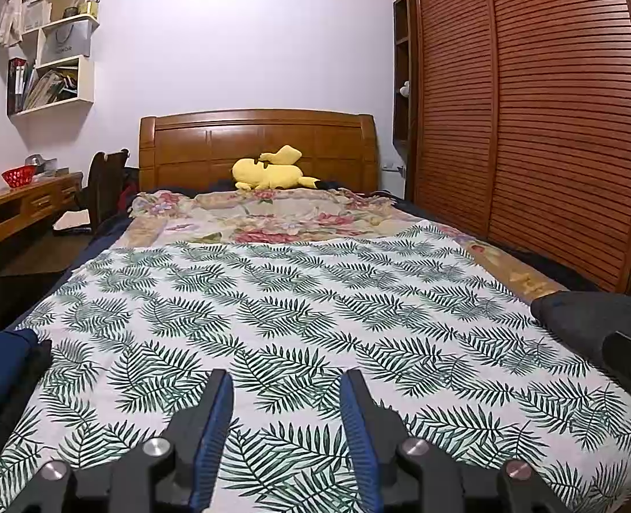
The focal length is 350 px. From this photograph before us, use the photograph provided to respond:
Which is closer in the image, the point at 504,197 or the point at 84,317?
the point at 84,317

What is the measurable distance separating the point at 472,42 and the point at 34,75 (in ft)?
7.841

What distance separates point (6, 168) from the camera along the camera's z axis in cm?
148.0

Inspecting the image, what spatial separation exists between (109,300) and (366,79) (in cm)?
211.2

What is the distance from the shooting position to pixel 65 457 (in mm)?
286

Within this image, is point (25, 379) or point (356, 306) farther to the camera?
point (356, 306)

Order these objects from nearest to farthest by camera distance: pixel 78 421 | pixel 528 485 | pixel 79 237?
pixel 528 485, pixel 78 421, pixel 79 237

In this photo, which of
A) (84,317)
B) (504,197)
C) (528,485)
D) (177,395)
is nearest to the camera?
(528,485)

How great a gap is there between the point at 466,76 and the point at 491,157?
17.11 inches

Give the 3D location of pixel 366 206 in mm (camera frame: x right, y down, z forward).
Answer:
(263, -258, 1812)

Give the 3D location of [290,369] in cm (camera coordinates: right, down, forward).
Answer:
(-3.8, 17.5, 53.0)

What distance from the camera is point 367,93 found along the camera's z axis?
7.198 feet

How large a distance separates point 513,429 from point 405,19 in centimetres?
242.1

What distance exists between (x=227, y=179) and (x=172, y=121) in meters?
0.541

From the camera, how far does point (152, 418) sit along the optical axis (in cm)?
40.2

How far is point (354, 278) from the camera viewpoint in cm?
90.9

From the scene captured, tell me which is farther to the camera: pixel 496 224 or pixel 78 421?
pixel 496 224

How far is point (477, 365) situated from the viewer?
21.25 inches

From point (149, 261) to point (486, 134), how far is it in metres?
1.362

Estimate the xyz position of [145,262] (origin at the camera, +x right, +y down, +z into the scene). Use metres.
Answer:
(-0.513, 0.012, 0.980)

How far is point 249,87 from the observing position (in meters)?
2.021

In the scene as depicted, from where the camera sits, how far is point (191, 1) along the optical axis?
1.740 meters

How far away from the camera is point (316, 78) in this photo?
209.4cm
